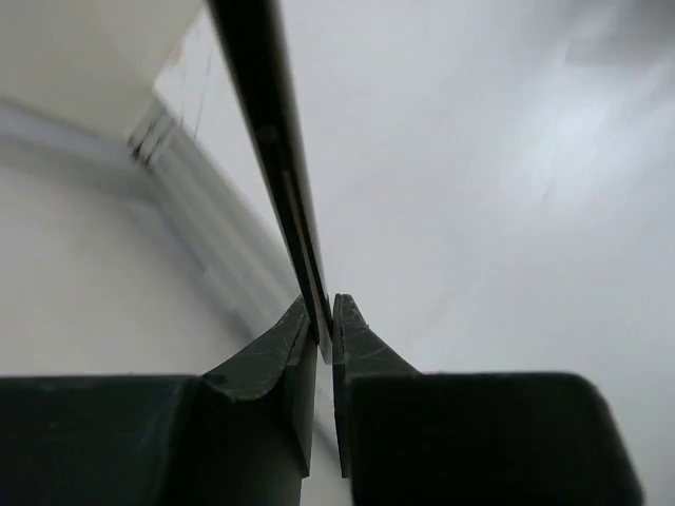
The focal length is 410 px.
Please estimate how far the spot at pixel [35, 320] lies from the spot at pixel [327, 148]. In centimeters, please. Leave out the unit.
30

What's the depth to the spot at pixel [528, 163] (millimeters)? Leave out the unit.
338

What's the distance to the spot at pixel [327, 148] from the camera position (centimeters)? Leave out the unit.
43

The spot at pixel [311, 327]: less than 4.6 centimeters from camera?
no

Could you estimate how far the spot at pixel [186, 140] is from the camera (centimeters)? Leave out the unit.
53

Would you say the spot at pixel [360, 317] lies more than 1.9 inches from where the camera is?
yes

